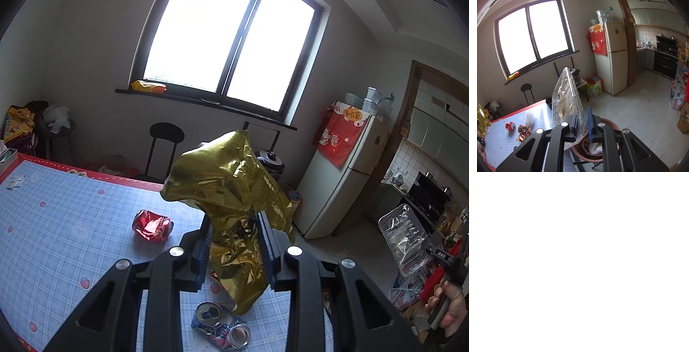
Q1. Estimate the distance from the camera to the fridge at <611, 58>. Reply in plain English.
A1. I'd estimate 3.8 feet.

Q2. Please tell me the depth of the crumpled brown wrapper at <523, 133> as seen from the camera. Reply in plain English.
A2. Close to 1.1 feet.

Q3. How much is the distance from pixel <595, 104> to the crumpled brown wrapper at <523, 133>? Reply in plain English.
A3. 4.3 feet or so.

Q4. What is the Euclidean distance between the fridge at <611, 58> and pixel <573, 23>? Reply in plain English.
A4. Estimated: 3.2 feet.

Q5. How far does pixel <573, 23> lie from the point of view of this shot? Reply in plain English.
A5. Approximately 3.9 feet.

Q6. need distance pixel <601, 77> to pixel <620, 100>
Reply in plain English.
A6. ~2.0 feet

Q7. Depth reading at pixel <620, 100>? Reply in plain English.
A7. 4.7 feet or so.

